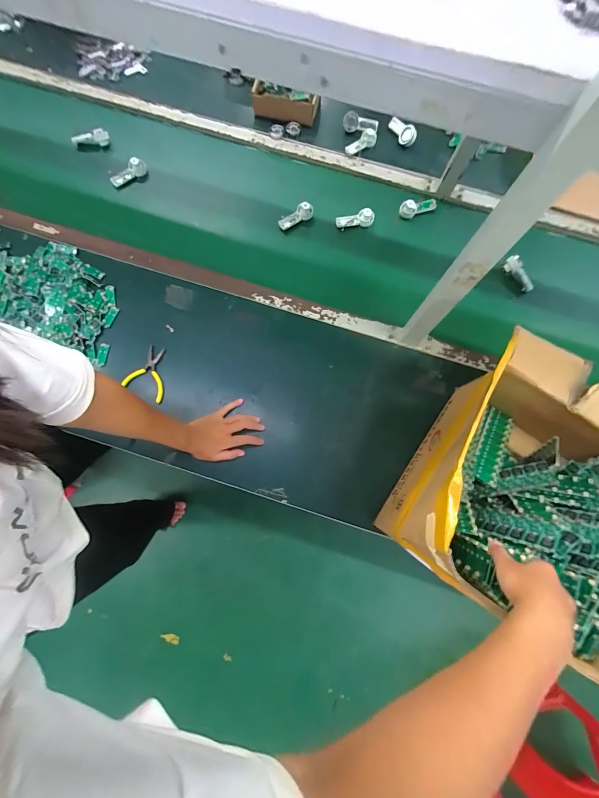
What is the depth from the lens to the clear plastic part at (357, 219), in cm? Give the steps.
Edges: (336, 227), (374, 214)
Actual span across the line of sight ≈ 10.4 cm
Apparent span = √((374 - 336)² + (227 - 214)²) = 40 px
Focal length ≈ 310 px
Depth = focal length × actual span / apparent span = 310 × 10.4 / 40 = 80.6 cm
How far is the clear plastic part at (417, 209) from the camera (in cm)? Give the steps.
Edges: (398, 209), (436, 208)
Actual span across the line of sight ≈ 9.7 cm
Apparent span = √((436 - 398)² + (209 - 208)²) = 38 px
Depth = focal length × actual span / apparent span = 310 × 9.7 / 38 = 79.1 cm
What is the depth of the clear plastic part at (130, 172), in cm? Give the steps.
Edges: (115, 188), (144, 162)
Actual span across the line of sight ≈ 9.9 cm
Apparent span = √((144 - 115)² + (188 - 162)²) = 39 px
Depth = focal length × actual span / apparent span = 310 × 9.9 / 39 = 78.7 cm
